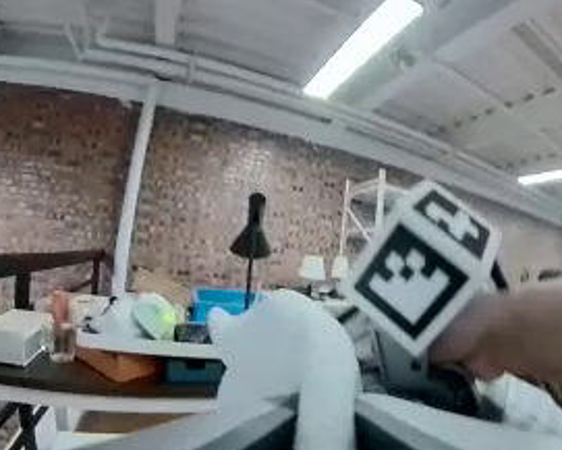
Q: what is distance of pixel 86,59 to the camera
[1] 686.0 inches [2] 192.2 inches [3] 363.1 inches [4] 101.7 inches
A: 4
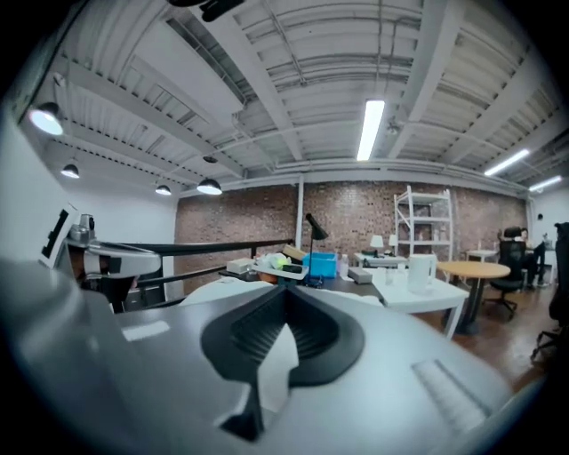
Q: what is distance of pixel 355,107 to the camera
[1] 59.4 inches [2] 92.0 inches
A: 1
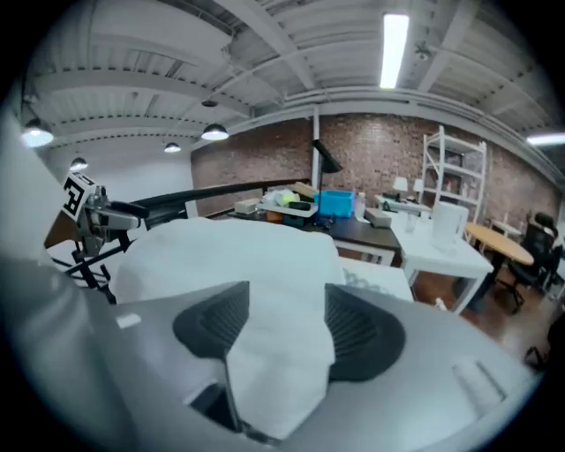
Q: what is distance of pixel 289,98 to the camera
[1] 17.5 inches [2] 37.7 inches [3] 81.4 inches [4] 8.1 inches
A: 3
